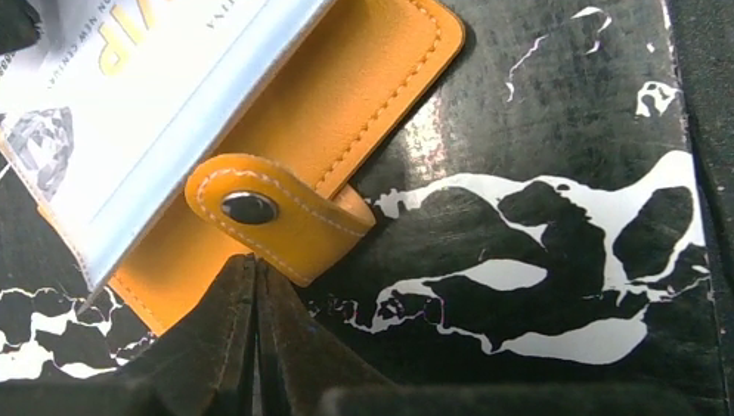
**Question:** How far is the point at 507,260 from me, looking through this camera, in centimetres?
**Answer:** 13.5cm.

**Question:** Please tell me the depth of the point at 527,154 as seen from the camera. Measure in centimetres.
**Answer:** 13.2cm.

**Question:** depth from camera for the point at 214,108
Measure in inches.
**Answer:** 5.1in.

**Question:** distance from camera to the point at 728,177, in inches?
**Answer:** 5.2in.

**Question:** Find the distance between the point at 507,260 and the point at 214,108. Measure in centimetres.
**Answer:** 6.7cm.

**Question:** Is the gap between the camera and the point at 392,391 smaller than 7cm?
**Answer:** Yep.

